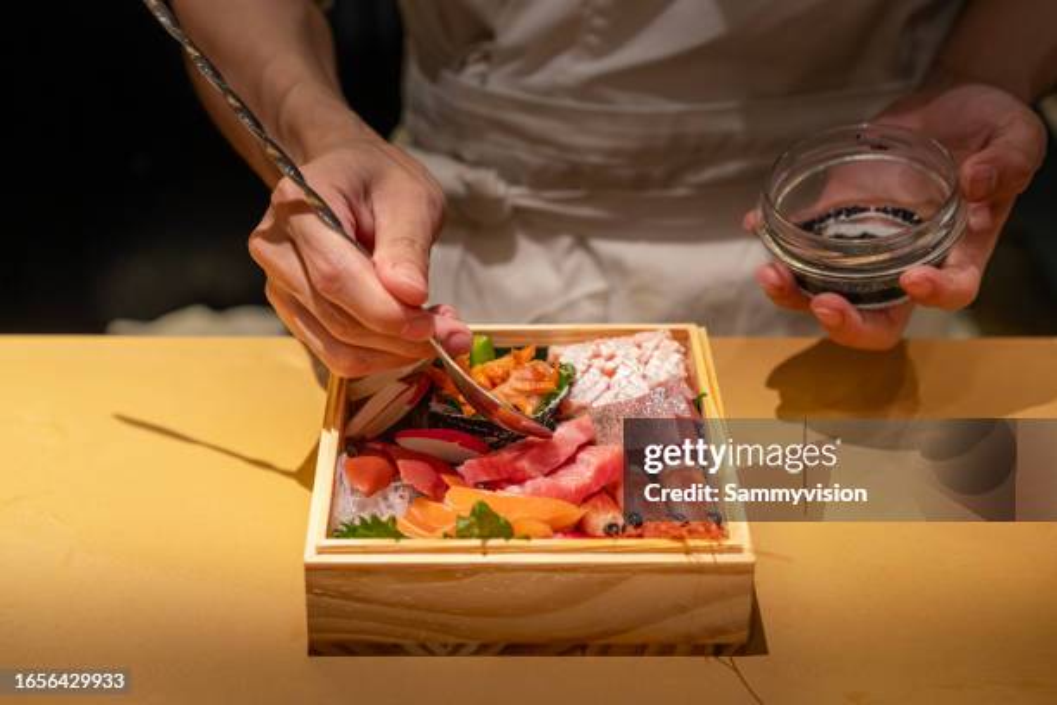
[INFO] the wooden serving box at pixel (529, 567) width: 169 millimetres
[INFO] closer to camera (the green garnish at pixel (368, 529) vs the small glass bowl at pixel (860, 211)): the green garnish
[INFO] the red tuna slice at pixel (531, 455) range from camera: 821 millimetres
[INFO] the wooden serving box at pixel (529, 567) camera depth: 762 millimetres
